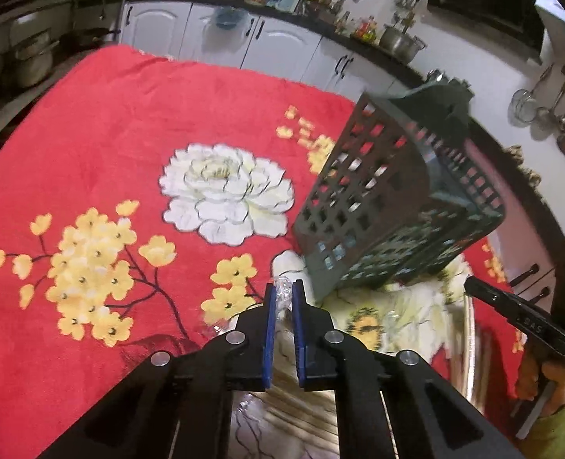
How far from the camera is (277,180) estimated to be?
0.215 metres

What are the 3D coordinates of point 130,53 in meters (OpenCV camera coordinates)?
(-0.280, -0.329, 0.289)

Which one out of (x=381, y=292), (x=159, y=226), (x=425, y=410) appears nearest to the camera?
(x=425, y=410)

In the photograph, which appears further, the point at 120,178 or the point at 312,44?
the point at 312,44

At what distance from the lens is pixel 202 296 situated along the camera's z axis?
0.438 ft

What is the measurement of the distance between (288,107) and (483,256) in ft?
1.330

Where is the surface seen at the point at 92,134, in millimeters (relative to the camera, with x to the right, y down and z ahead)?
(-183, -94, 166)

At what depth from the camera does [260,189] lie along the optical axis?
20.0cm

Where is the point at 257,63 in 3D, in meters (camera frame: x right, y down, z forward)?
(-0.157, -1.055, 1.265)

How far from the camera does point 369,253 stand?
130 millimetres

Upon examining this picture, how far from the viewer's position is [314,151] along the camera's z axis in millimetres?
269

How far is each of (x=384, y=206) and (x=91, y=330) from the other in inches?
6.74

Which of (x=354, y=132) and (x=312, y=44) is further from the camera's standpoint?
(x=312, y=44)

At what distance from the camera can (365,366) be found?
0.063 m

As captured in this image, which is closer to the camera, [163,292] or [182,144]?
[163,292]

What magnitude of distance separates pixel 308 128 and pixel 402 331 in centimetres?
26.1

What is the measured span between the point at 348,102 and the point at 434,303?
1.504 ft

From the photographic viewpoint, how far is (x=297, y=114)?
319 mm

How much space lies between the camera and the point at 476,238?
0.606 feet

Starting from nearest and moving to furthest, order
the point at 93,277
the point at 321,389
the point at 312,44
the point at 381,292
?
the point at 321,389 < the point at 93,277 < the point at 381,292 < the point at 312,44

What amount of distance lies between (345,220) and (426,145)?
0.067m

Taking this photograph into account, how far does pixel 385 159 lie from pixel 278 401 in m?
0.141

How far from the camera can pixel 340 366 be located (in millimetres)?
65
